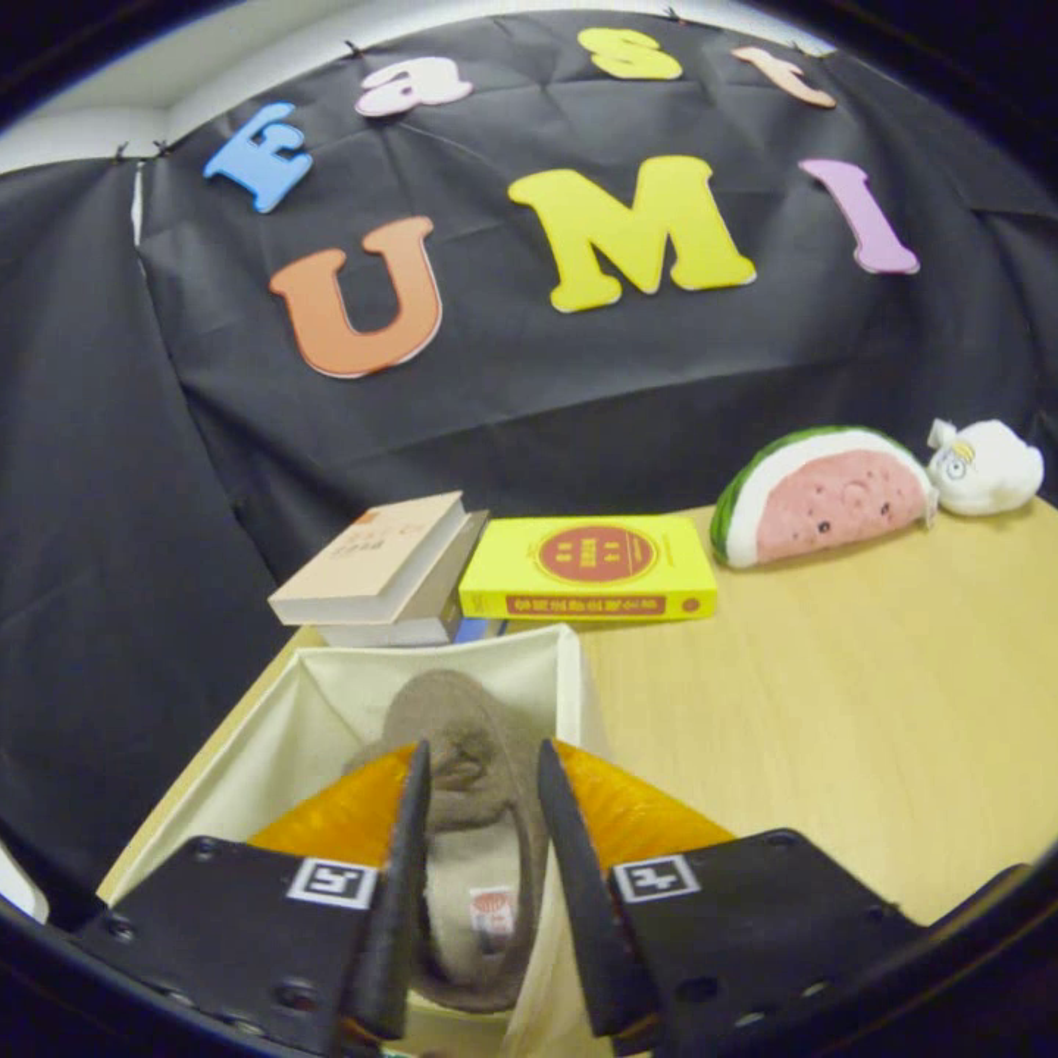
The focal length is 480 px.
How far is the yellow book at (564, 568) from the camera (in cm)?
54.7
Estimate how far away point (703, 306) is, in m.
0.646
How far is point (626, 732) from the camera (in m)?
0.354
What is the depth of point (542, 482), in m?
0.843
